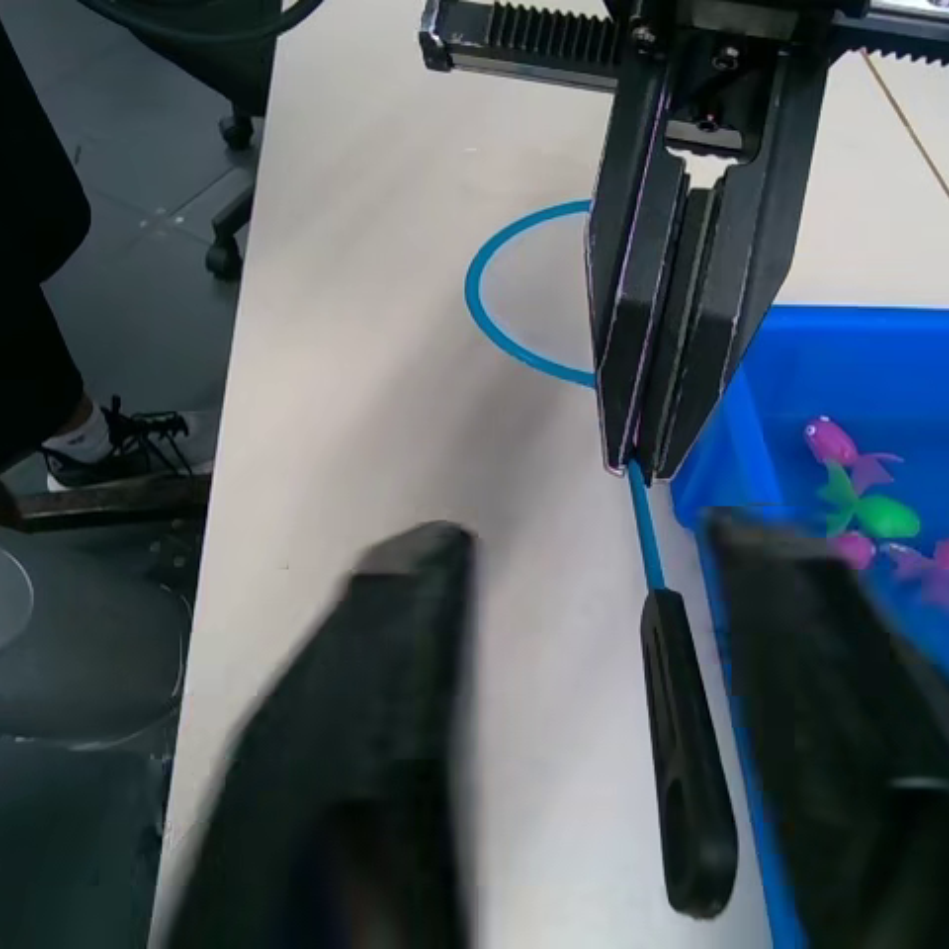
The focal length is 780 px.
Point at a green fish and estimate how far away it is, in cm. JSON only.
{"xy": [886, 518], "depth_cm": 28.3}
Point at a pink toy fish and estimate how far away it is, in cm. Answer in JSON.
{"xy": [829, 443], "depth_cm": 29.4}
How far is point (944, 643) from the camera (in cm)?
27.0
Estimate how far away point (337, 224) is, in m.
0.379
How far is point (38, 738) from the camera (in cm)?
40.6
